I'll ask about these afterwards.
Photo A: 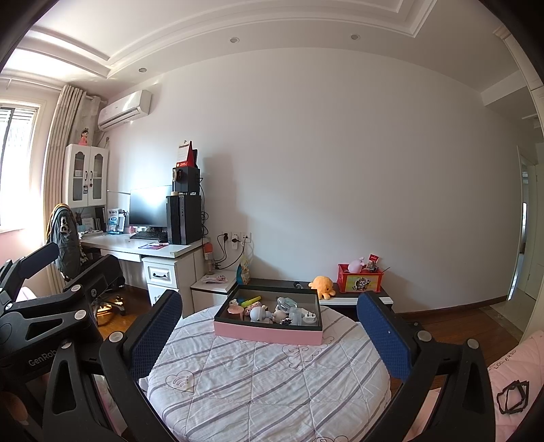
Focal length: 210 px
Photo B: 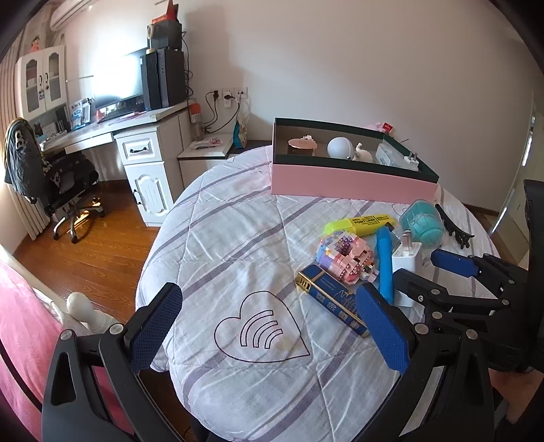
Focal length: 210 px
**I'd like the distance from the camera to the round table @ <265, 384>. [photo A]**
339 mm

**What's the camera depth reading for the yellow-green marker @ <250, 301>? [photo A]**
643 mm

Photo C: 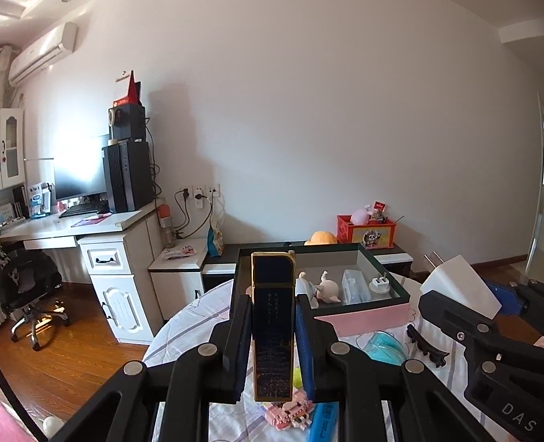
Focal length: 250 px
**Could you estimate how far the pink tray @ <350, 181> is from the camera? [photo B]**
271 mm

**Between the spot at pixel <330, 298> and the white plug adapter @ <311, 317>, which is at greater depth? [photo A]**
The spot at pixel <330, 298>

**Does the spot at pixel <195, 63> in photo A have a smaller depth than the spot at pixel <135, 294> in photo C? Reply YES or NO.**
NO

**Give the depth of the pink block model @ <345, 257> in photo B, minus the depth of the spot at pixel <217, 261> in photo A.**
-1583 mm

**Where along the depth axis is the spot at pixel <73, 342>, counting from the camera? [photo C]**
1044 mm

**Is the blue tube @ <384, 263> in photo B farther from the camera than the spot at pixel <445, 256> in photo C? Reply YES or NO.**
NO

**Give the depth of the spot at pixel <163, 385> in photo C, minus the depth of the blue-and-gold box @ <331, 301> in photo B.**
-91 mm

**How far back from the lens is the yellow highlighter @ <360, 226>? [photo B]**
220 mm

